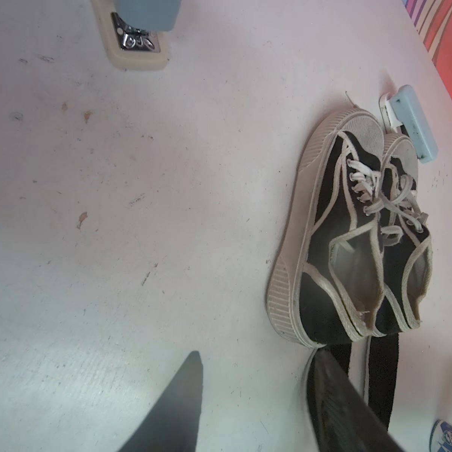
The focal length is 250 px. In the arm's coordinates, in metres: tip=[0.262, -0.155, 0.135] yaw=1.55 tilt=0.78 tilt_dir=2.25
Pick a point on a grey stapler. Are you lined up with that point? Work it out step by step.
Grey stapler: at (136, 38)
Spot straight below the gripper: (160, 294)
Offset right in the image ≈ -0.019 m
Offset up in the image ≈ 0.167 m
Image right, in the arm's axes = (cos(yaw), sin(yaw)) = (cos(1.55), sin(1.55)) = (0.021, 1.000)
Image up, in the arm's axes = (-sin(yaw), cos(yaw)) = (-1.000, 0.021)
Move = offset right × image right + offset up × image up = -0.019 × (0.021, 1.000) + 0.167 × (-1.000, 0.021) = (-0.167, -0.015) m
Goal = tip + move = (0.262, -0.155) + (-0.167, -0.015) = (0.095, -0.170) m
Length of the move = √((-0.167)² + (-0.015)²) = 0.168 m
Lined up (within 0.02 m)? 0.168 ≥ 0.02, so no
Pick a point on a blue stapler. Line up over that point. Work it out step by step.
Blue stapler: at (410, 125)
Spot straight below the gripper: (160, 294)
Offset right in the image ≈ 0.318 m
Offset up in the image ≈ 0.175 m
Image right, in the arm's axes = (cos(yaw), sin(yaw)) = (cos(1.55), sin(1.55)) = (0.021, 1.000)
Image up, in the arm's axes = (-sin(yaw), cos(yaw)) = (-1.000, 0.021)
Move = offset right × image right + offset up × image up = 0.318 × (0.021, 1.000) + 0.175 × (-1.000, 0.021) = (-0.168, 0.322) m
Goal = tip + move = (0.262, -0.155) + (-0.168, 0.322) = (0.094, 0.167) m
Length of the move = √((-0.168)² + 0.322²) = 0.363 m
Lined up to begin with (within 0.02 m)? 0.363 ≥ 0.02, so no
